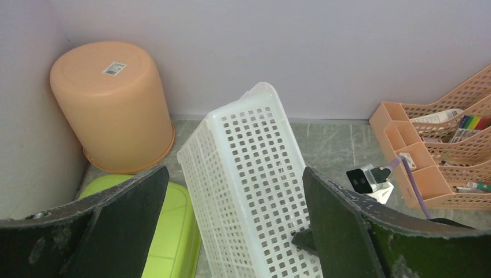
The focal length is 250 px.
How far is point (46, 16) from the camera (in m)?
0.493
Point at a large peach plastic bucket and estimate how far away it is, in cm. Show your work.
Position in the image: (105, 78)
Opposite edges: (72, 127), (161, 83)
Apparent size = √((161 - 72)² + (127 - 83)²) = 99 px
True size ≈ 21.3 cm
Depth = focal length × true size / apparent size = 250 × 21.3 / 99 = 53.8 cm
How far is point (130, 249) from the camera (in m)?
0.102
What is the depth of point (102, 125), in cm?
51.5
